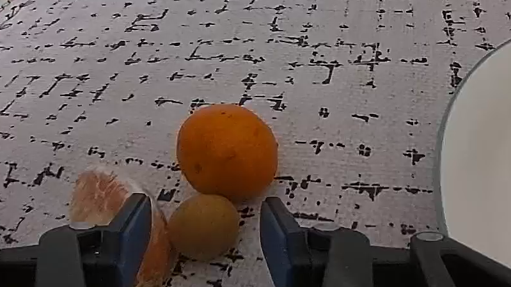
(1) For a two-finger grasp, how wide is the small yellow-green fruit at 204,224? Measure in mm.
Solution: 28mm
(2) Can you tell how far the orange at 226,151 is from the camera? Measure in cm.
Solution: 18.5cm
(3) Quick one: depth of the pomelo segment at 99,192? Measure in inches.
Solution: 8.0in
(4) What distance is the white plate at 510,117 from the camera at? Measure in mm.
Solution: 169mm
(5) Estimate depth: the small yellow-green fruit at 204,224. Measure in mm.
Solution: 175mm
